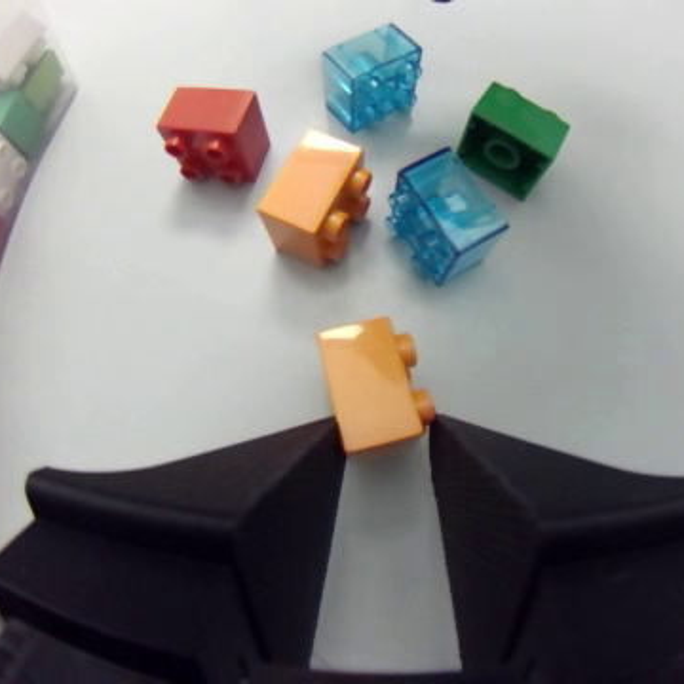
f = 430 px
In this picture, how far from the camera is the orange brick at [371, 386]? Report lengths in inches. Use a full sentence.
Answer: The z-distance from the camera to the orange brick at [371, 386] is 4 inches.
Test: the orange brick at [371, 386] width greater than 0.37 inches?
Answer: Yes
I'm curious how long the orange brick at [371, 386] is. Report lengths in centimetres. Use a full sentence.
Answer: Along its longest axis, the orange brick at [371, 386] measures 3 centimetres.
